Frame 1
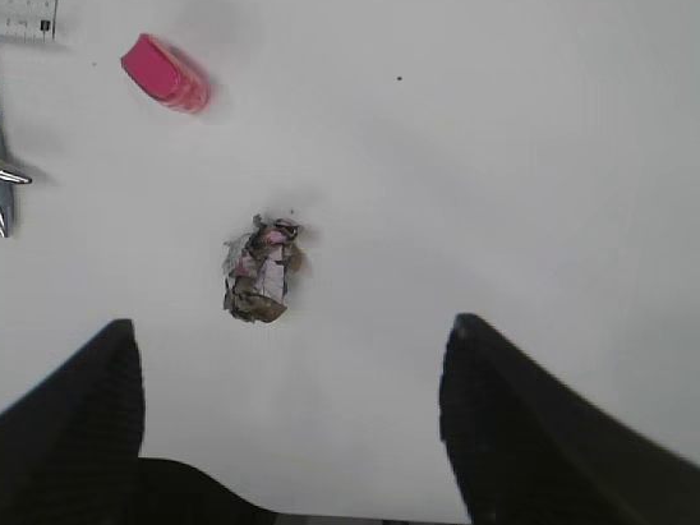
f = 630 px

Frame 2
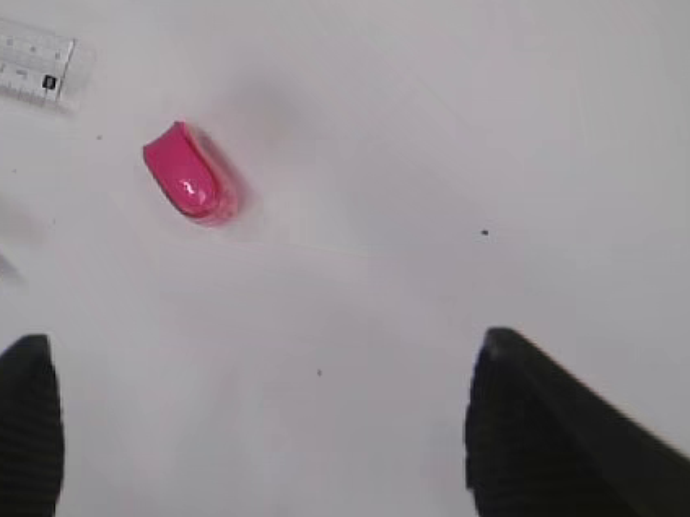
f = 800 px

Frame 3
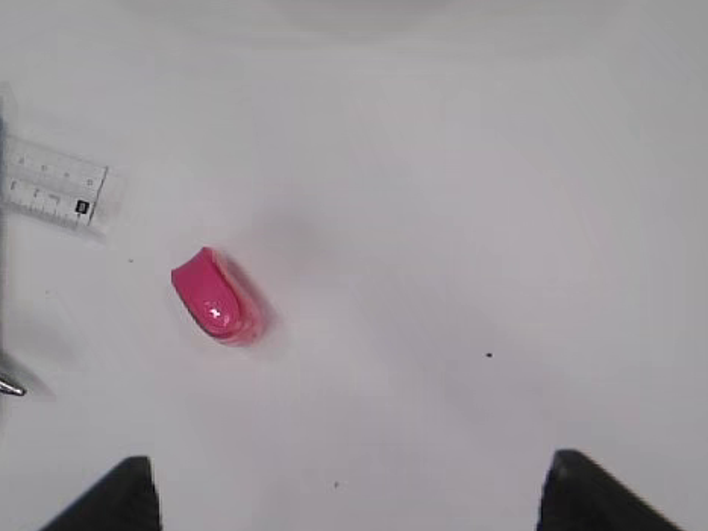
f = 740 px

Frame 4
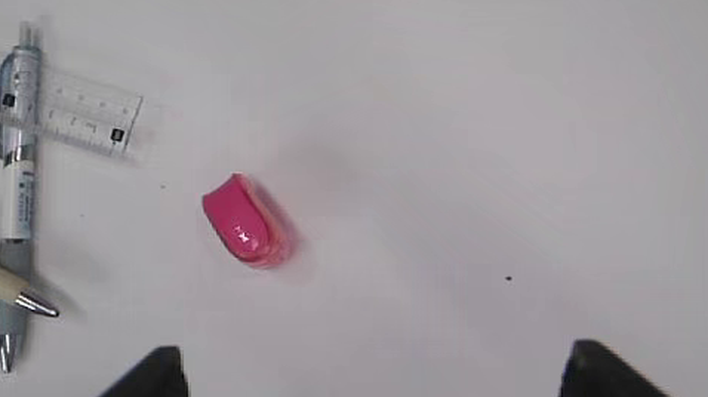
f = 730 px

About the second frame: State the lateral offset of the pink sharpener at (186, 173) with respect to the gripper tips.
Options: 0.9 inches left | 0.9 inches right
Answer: 0.9 inches left
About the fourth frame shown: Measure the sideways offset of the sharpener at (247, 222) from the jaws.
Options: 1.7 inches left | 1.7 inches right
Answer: 1.7 inches left
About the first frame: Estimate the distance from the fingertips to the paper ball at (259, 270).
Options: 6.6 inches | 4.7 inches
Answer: 6.6 inches
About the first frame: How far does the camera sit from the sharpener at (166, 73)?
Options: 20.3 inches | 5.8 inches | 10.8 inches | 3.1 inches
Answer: 10.8 inches
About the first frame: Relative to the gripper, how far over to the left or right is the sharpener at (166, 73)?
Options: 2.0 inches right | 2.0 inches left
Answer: 2.0 inches left
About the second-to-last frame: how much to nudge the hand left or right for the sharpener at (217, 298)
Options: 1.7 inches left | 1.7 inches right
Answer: 1.7 inches left
